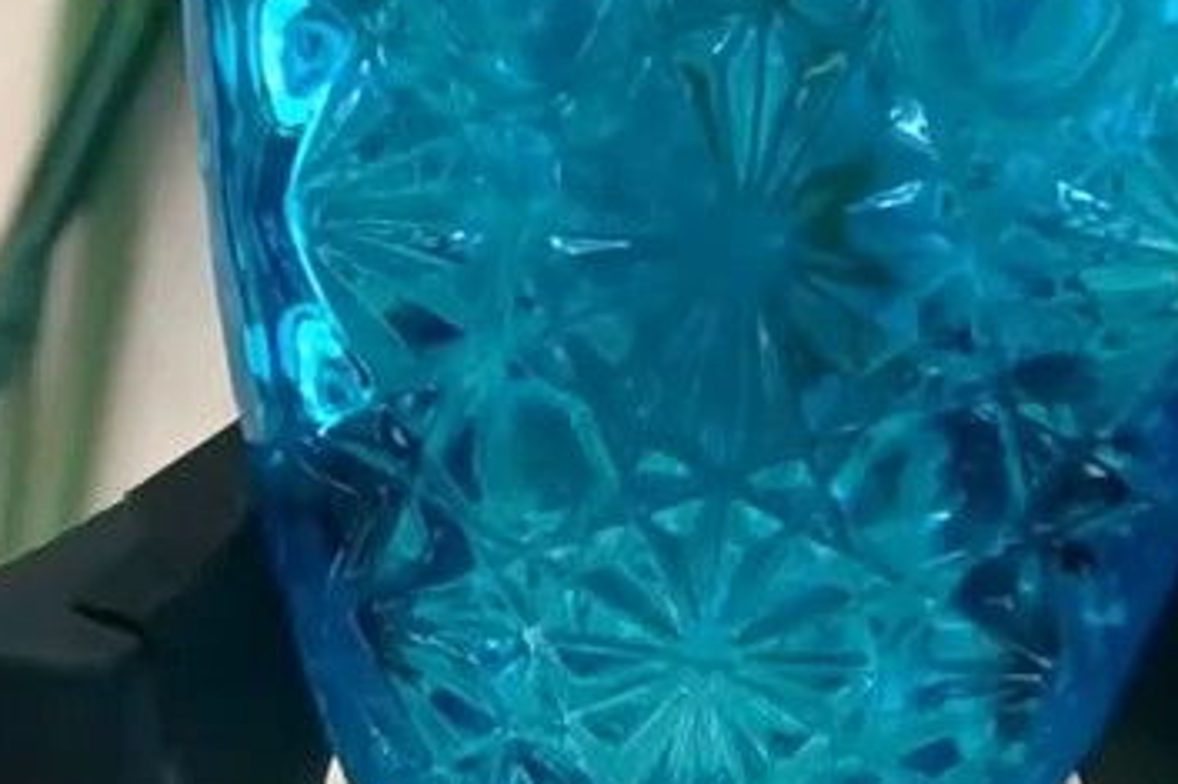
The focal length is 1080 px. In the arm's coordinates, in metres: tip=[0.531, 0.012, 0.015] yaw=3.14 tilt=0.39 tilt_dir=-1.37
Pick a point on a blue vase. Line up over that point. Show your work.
Blue vase: at (772, 131)
Spot straight below the gripper: (679, 429)
Gap right in the image ≈ 0.006 m
Gap up in the image ≈ 0.024 m
Image right, in the arm's axes = (cos(yaw), sin(yaw)) = (cos(3.14), sin(3.14)) = (-1.000, 0.002)
Image up, in the arm's axes = (-sin(yaw), cos(yaw)) = (-0.002, -1.000)
Move = gap right · image right + gap up · image up = 0.006 · (-1.000, 0.002) + 0.024 · (-0.002, -1.000) = (-0.006, -0.024) m
Target = tip + move = (0.531, 0.012) + (-0.006, -0.024) = (0.525, -0.012) m
Length of the move = √((-0.006)² + (-0.024)²) = 0.025 m
Lined up to begin with (within 0.02 m)? 0.025 ≥ 0.02, so no
